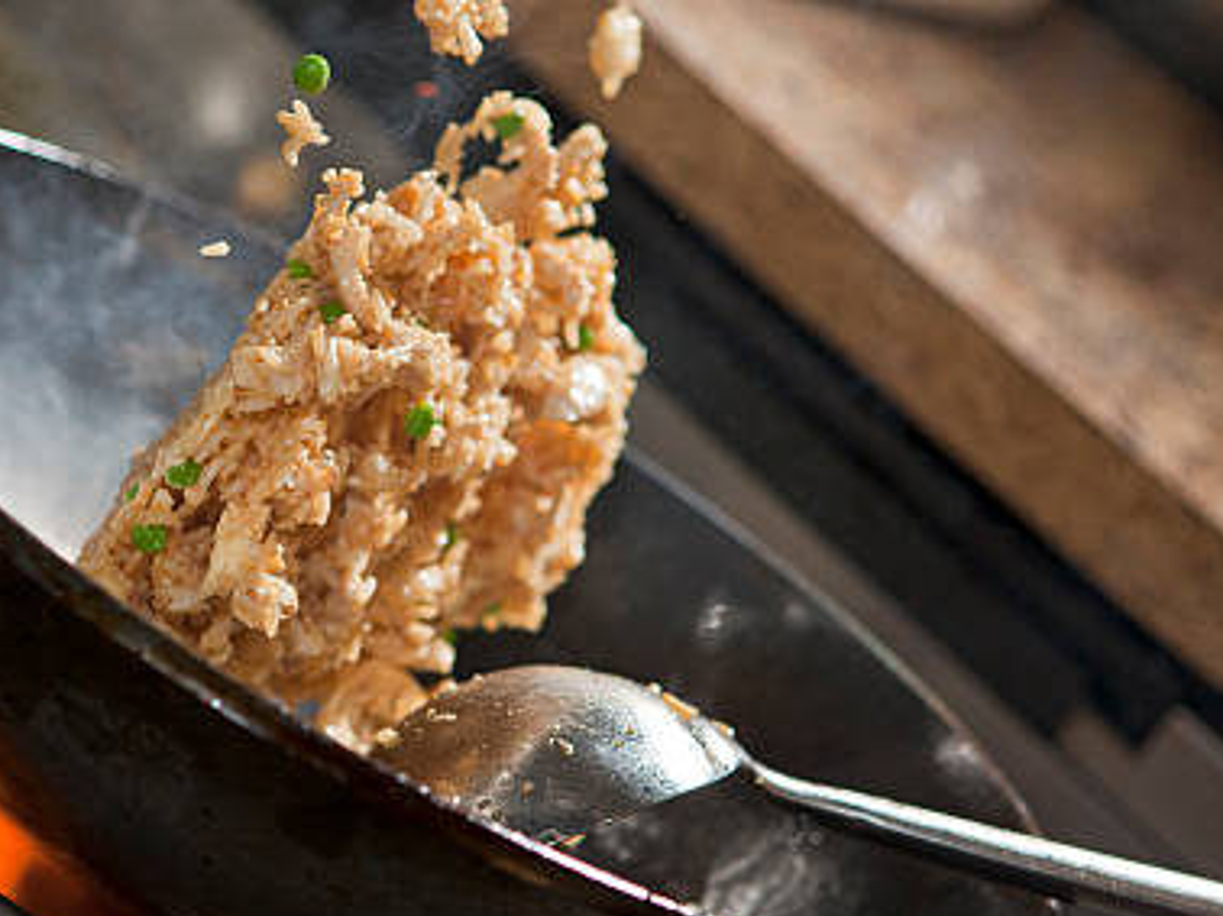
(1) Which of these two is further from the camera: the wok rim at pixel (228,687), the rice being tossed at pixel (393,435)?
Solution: rice being tossed
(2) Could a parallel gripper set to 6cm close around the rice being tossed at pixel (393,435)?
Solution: no
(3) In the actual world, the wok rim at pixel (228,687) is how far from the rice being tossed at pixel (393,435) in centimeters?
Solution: 14.0
